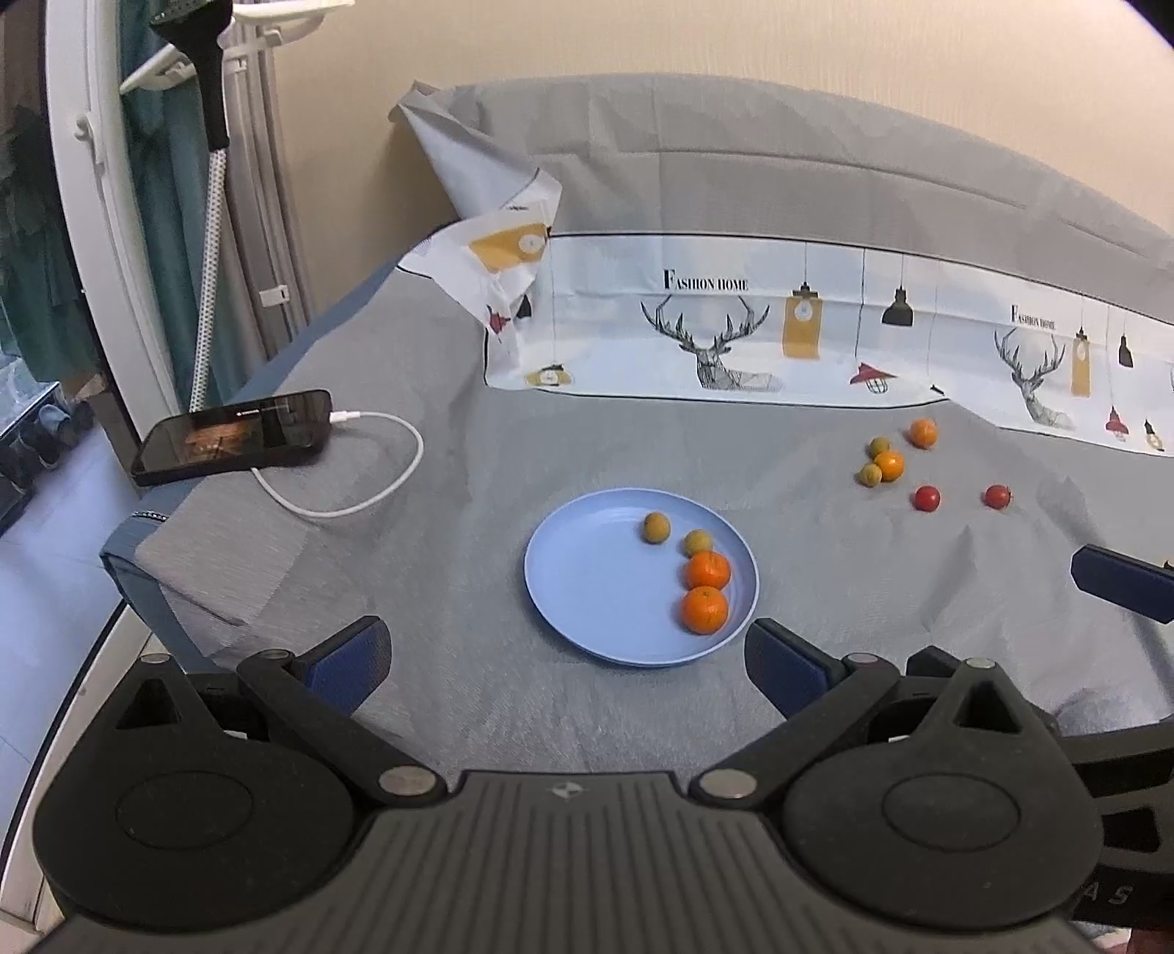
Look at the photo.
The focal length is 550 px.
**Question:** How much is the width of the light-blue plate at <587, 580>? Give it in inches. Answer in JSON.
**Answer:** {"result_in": 7.6}

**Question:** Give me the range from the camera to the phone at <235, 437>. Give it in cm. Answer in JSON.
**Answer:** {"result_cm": 33.0}

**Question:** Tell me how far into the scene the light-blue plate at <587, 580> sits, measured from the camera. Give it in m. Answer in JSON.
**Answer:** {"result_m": 0.453}

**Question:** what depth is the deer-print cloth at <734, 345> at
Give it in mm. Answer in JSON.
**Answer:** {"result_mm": 767}

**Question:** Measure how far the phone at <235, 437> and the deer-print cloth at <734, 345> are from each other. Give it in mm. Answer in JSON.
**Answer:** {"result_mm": 670}

